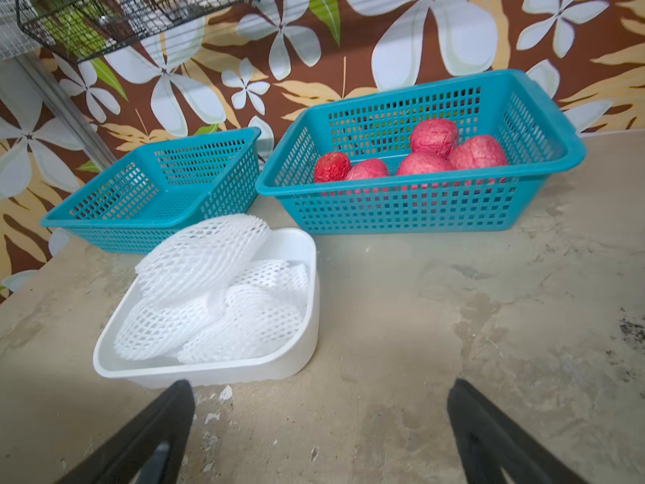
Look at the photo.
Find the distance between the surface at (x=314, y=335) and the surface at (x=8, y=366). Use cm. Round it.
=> 48cm
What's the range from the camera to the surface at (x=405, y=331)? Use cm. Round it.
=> 29cm
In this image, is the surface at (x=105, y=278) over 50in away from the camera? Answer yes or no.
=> no
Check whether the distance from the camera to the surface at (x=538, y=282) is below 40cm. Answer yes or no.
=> yes
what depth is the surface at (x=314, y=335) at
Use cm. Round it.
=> 28cm
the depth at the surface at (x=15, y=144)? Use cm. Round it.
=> 58cm
